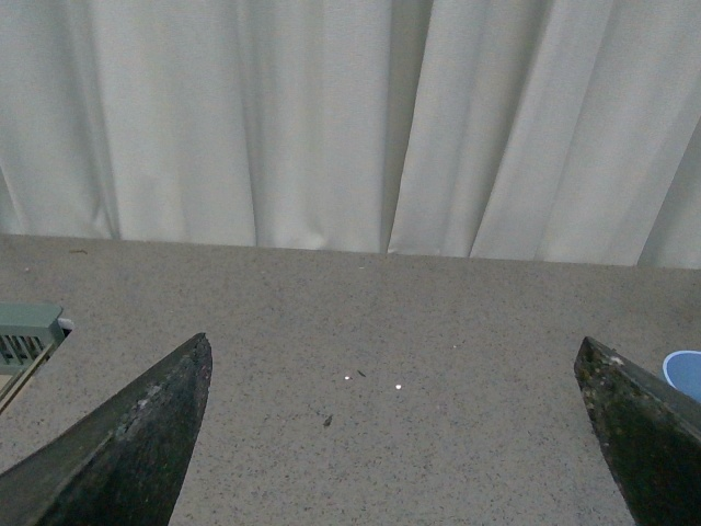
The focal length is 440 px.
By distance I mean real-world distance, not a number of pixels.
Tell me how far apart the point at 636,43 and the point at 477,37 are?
0.629 feet

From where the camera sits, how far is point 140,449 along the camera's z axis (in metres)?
0.07

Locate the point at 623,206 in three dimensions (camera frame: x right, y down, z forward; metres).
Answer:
(0.395, -0.091, 0.625)

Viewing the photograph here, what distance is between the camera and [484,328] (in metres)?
0.54

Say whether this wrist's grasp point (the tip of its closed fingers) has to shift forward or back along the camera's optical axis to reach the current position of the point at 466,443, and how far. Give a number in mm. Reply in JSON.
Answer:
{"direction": "forward", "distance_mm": 297}

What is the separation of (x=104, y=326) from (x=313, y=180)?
0.32 m

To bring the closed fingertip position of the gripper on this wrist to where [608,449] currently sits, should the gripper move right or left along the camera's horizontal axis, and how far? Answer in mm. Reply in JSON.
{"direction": "right", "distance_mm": 43}

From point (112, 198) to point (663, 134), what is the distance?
766 millimetres

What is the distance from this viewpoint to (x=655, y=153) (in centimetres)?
58.1

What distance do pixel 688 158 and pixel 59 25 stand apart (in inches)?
32.90

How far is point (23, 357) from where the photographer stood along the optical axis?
50.1cm

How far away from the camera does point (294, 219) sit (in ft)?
2.15

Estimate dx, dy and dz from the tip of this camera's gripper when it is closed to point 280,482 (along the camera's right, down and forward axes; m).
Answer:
(-0.066, 0.154, 0.256)

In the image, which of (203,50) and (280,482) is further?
(203,50)

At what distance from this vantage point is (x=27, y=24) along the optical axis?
51.1cm

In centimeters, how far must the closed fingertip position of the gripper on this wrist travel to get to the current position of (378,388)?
35.9

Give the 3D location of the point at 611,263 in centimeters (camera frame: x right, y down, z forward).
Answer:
(41.2, -0.9, 68.3)

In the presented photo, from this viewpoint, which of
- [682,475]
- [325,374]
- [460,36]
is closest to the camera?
[682,475]

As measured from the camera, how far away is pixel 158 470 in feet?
0.25

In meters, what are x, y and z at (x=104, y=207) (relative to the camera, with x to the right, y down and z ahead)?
(-0.370, -0.093, 0.654)

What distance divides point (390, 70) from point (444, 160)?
13.3 cm

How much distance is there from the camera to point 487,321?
0.55 meters

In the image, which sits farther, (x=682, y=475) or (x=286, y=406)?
(x=286, y=406)

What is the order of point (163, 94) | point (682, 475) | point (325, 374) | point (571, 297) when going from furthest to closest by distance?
point (571, 297) → point (163, 94) → point (325, 374) → point (682, 475)

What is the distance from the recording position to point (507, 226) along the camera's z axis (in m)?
0.64

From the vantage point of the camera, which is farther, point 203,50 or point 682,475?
point 203,50

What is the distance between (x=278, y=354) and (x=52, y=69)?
1.493 feet
